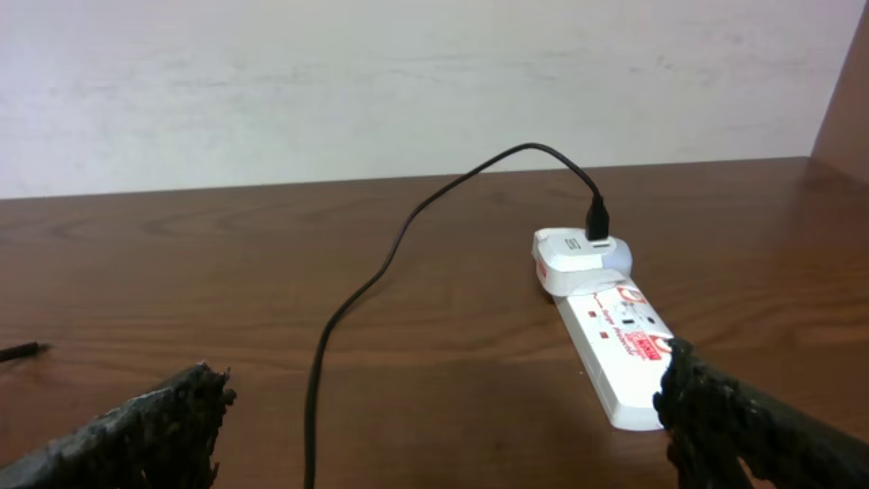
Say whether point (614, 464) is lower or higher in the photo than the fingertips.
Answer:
Lower
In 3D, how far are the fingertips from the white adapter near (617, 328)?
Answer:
Around 255mm
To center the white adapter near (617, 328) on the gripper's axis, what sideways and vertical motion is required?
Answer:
Right 131mm and down 113mm
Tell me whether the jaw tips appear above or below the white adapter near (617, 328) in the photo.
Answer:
Below
